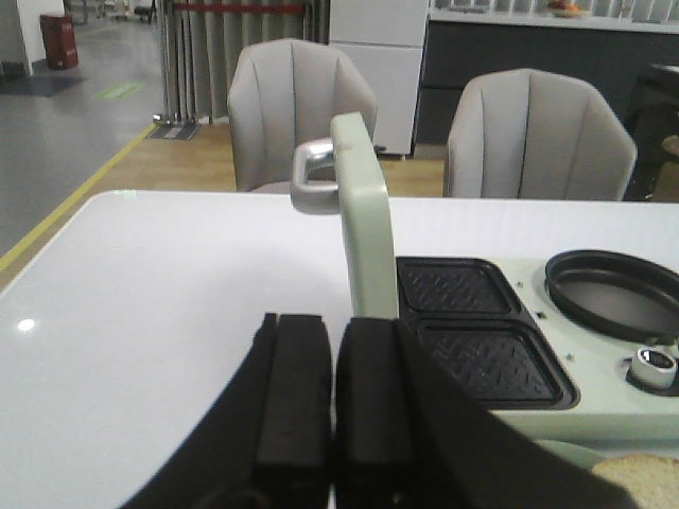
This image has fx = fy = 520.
depth to the point at (281, 110) (cm) ... 171.7
viewer distance to the point at (159, 355) (cm) ... 54.4
the point at (330, 472) z distance from camera (cm) ... 7.7
larger camera distance the point at (381, 240) or the point at (564, 433) ... point at (564, 433)
closer one (the point at (498, 323), the point at (539, 271)) ... point at (498, 323)
